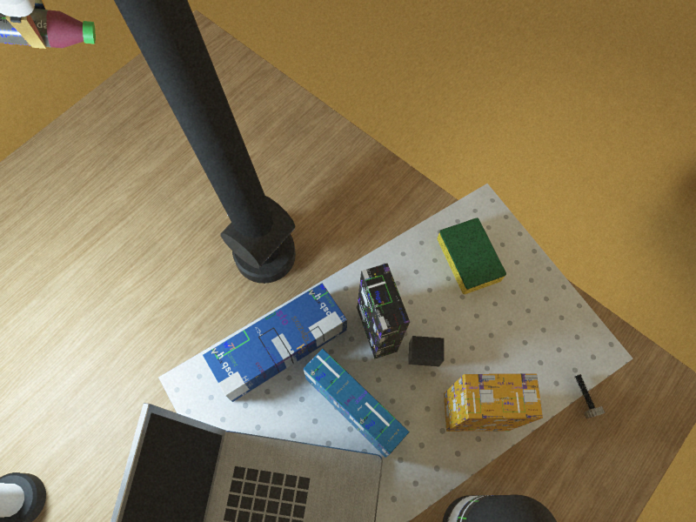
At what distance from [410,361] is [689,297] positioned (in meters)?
1.316

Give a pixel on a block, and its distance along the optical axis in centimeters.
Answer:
(426, 351), 87.6 centimeters

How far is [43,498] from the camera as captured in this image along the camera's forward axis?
819 millimetres

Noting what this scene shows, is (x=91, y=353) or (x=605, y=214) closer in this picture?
(x=91, y=353)

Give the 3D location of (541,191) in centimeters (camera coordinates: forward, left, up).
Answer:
(192.0, -64.5, 23.0)

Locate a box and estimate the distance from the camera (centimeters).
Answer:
(355, 403), 80.3 centimeters

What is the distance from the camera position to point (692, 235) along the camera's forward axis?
1.869 metres

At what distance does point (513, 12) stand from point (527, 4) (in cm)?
7.2

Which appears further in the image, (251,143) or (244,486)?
(251,143)

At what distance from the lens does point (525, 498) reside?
61.8cm

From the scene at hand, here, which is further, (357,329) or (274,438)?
(357,329)

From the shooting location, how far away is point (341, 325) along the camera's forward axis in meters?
0.884

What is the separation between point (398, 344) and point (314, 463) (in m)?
0.213

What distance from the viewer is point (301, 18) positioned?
218.5cm

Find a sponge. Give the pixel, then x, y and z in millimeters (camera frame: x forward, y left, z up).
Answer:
(471, 256), at (948, -203, 8)

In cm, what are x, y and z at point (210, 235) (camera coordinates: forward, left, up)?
(99.0, 23.7, 4.4)

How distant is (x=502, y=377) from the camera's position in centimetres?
75.1

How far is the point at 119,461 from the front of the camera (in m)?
0.849

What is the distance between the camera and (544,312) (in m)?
0.949

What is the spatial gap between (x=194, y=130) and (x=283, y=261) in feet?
1.121
